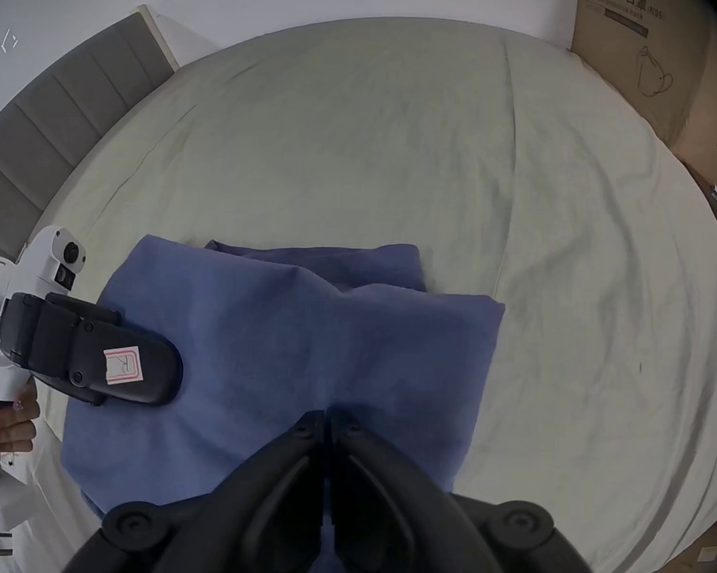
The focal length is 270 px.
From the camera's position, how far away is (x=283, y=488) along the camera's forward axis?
0.056 meters

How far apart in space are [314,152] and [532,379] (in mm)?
234

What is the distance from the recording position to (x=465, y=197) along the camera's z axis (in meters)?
0.181

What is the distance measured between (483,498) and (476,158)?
23.4cm

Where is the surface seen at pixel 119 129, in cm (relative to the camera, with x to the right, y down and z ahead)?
(-62.9, -45.1, 46.3)

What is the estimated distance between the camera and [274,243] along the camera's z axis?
0.179 meters

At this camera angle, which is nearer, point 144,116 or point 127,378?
point 127,378

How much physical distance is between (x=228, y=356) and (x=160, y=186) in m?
0.253

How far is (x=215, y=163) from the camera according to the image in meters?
0.239

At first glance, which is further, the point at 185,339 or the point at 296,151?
the point at 296,151

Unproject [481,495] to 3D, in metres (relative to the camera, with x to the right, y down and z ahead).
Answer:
(0.065, 0.101, 0.101)

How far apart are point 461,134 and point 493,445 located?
0.242 meters

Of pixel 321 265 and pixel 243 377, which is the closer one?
pixel 243 377

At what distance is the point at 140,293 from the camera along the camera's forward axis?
0.133 m

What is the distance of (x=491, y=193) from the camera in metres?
0.181

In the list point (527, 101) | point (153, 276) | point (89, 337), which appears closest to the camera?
point (89, 337)

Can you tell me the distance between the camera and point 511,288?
0.148 metres

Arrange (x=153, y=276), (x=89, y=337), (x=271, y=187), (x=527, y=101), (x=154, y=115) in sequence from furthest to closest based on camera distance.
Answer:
1. (x=154, y=115)
2. (x=527, y=101)
3. (x=271, y=187)
4. (x=153, y=276)
5. (x=89, y=337)

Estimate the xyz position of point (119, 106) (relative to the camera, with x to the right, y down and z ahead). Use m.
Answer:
(-0.783, -0.647, 0.545)

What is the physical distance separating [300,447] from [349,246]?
0.405ft

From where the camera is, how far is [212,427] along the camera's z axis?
113 mm

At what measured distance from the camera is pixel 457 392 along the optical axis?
0.107 m

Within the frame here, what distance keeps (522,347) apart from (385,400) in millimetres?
85
